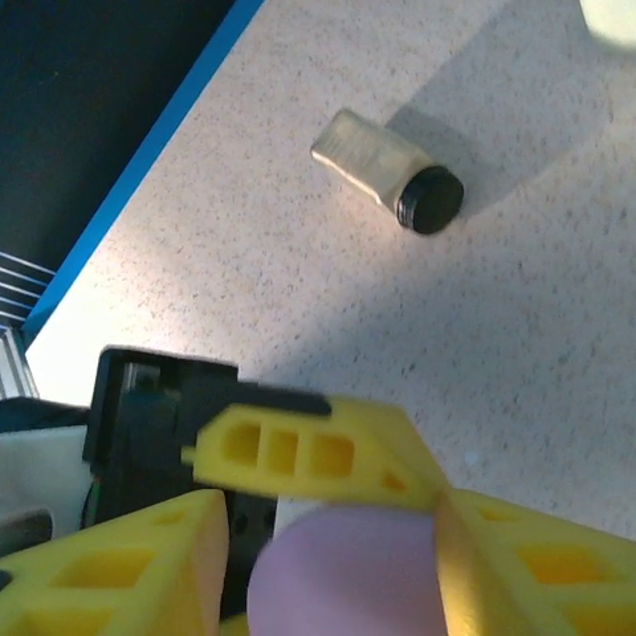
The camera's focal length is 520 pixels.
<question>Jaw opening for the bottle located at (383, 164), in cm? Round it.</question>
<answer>4cm.</answer>
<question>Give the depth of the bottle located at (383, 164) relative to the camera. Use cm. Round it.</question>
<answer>32cm.</answer>
